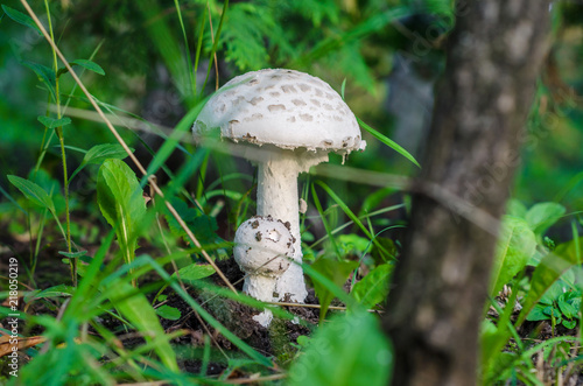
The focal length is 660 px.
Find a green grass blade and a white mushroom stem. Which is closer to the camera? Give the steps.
Green grass blade: at (352, 216), depth ≈ 35.6 cm
White mushroom stem: at (286, 209), depth ≈ 39.8 cm
Comparison: 35.6 < 39.8
Answer: green grass blade
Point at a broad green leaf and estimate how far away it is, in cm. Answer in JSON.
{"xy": [121, 203], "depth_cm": 34.2}
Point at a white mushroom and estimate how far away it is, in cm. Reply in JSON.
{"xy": [283, 141], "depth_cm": 35.2}
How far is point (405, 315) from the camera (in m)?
0.22
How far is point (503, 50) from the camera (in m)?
0.22
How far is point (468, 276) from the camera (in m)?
0.22
